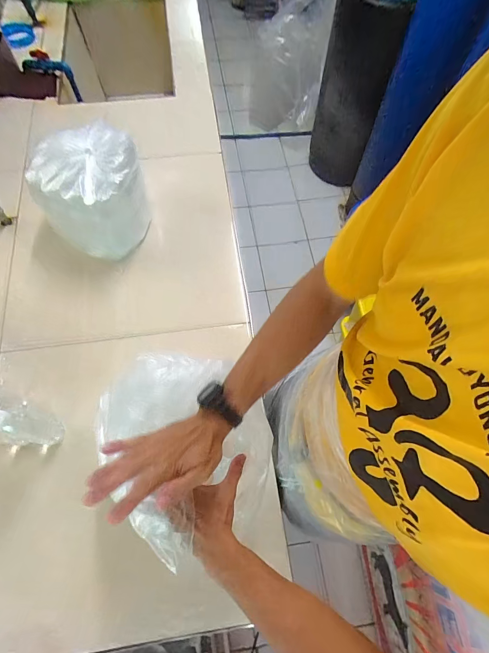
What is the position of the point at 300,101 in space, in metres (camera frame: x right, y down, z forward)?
(0.357, -1.415, 2.187)

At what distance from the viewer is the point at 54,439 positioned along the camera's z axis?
0.658 metres

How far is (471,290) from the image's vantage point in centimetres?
20.1

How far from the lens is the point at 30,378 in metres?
0.717

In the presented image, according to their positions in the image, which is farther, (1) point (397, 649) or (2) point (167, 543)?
(1) point (397, 649)

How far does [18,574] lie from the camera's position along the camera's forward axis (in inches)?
21.31

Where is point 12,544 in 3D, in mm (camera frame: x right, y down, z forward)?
(-442, 416, 562)

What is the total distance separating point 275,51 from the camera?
6.553 ft

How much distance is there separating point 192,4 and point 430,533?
2301mm

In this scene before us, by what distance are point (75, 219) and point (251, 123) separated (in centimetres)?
213.9

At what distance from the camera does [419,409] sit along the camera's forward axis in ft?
0.823

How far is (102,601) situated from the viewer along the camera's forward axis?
0.527 metres

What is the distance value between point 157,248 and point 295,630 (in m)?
1.180

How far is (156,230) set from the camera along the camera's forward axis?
1199 millimetres

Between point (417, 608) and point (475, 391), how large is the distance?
3.175ft

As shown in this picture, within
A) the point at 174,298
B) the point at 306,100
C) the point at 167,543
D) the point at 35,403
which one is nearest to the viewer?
the point at 167,543

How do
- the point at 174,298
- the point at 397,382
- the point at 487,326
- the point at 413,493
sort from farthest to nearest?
1. the point at 174,298
2. the point at 397,382
3. the point at 413,493
4. the point at 487,326

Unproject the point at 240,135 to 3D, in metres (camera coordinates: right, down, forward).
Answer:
(-0.033, -1.374, 2.483)

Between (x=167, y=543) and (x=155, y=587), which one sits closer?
(x=167, y=543)

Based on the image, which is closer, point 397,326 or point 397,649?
point 397,326

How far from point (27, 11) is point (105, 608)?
199.4cm

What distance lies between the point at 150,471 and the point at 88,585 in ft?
1.239

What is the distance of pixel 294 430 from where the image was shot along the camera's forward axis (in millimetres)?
523
